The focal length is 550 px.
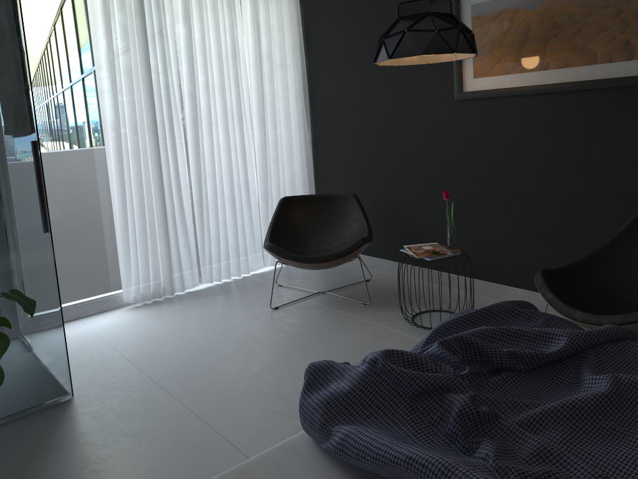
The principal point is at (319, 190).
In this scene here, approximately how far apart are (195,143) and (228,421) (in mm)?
2383

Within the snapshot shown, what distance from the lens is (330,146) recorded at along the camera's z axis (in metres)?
4.82

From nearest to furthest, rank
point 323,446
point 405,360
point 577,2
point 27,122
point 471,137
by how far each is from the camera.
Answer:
1. point 323,446
2. point 405,360
3. point 27,122
4. point 577,2
5. point 471,137

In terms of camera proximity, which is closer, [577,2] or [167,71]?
[577,2]

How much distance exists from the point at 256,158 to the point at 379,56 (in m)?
1.84

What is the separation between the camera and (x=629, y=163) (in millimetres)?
2940

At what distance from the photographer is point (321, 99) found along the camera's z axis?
15.9 feet

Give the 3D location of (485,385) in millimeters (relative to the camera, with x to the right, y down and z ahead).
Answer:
(451, 530, 1494)

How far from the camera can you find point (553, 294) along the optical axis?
101 inches

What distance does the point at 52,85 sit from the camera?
373cm

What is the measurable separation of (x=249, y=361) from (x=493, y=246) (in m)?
1.77

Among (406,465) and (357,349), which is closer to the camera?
(406,465)

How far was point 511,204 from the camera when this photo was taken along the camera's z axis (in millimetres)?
3524

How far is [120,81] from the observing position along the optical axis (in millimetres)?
3883

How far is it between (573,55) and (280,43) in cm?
246

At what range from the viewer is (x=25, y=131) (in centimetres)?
252

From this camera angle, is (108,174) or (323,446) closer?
(323,446)

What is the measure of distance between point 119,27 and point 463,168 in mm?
2607

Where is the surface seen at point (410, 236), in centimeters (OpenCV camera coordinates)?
(70, 35, 424)

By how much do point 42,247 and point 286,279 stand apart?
86.1 inches

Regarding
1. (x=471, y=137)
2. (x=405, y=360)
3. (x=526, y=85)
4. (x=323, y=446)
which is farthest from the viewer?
(x=471, y=137)

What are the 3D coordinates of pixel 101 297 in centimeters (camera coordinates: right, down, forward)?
(-157, 77, 398)

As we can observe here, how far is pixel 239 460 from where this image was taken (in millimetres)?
2123
